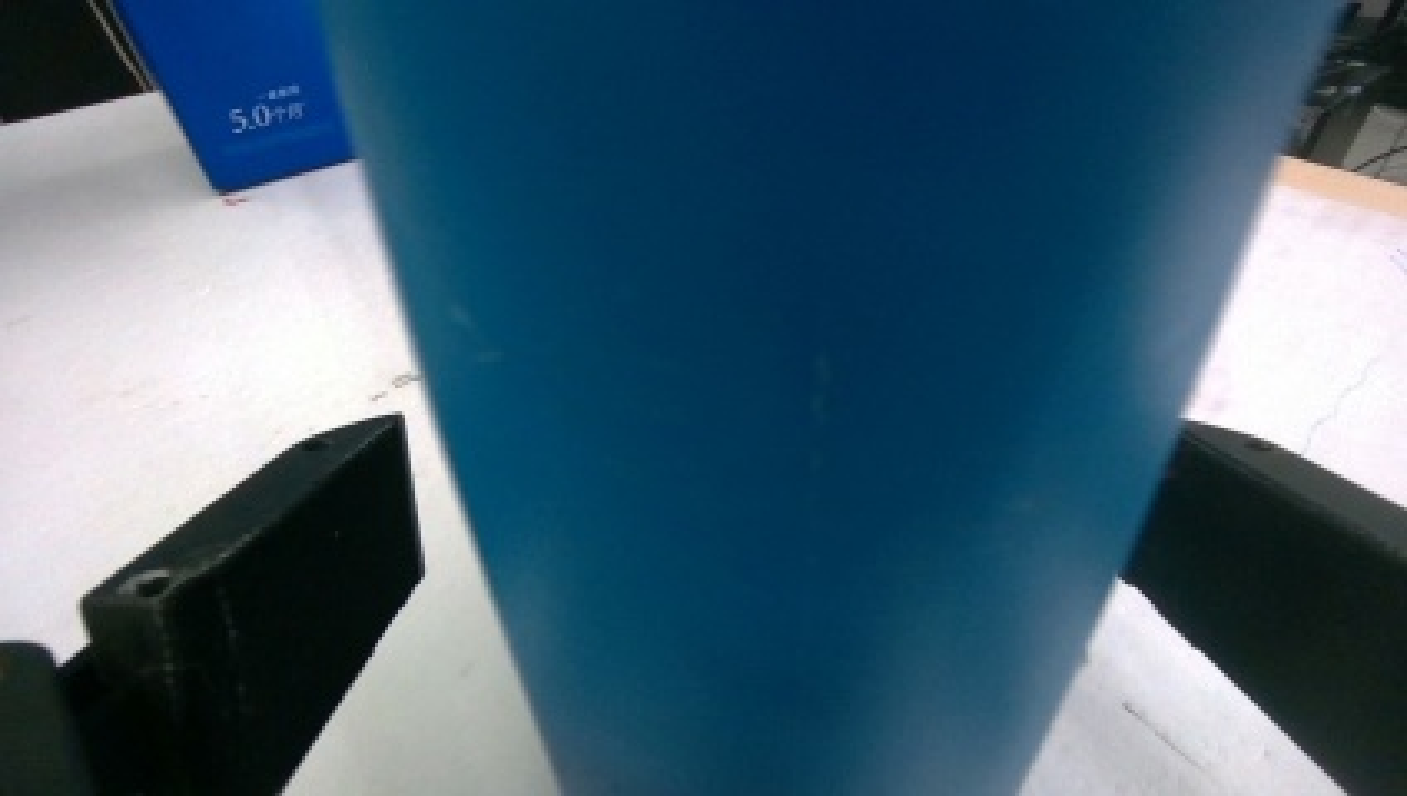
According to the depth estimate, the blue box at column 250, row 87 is 32.6 cm from the camera.
